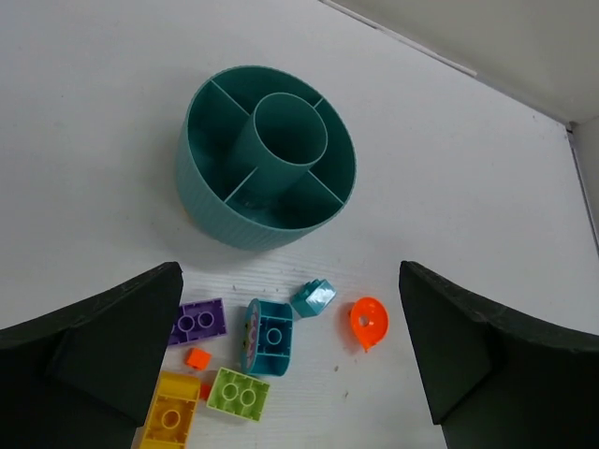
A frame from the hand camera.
> For someone behind the camera facing the same way, is the flat purple two-stud brick seen at (197, 324) on their right-hand side?
no
> If this photo were mirrored left to right, would the tiny orange cube seen at (196, 355) end up on the right half?
yes
